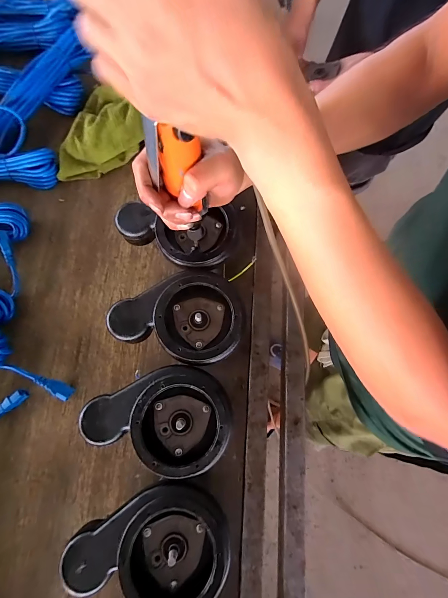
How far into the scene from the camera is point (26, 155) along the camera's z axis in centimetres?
58.2

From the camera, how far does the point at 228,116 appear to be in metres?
0.172

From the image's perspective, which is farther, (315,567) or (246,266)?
(315,567)

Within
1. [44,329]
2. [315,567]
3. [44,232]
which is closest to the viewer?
[44,329]

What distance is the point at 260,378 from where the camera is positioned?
520 millimetres

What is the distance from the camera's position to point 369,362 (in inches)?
8.59

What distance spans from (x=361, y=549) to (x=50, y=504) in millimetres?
1310

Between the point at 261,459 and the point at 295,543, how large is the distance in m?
0.129

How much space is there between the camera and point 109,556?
287mm

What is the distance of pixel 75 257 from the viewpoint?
0.581 m

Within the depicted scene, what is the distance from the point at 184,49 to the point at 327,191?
108mm

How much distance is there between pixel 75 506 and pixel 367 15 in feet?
3.430

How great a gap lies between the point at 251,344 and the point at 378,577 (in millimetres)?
1313

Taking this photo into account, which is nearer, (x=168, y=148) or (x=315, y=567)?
(x=168, y=148)

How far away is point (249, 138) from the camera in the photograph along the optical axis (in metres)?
0.179

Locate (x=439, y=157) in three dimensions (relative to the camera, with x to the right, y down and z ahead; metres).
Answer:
(1.293, -0.841, 1.747)

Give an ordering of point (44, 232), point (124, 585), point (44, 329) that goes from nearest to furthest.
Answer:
point (124, 585)
point (44, 329)
point (44, 232)

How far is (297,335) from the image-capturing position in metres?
0.542

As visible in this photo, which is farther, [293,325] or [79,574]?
[293,325]

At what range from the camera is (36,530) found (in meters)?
0.441

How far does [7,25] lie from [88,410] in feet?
3.039

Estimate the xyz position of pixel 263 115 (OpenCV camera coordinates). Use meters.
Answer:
(0.023, -0.106, 0.170)

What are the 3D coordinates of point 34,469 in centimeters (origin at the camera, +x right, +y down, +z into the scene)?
(-31.3, 28.3, 46.4)
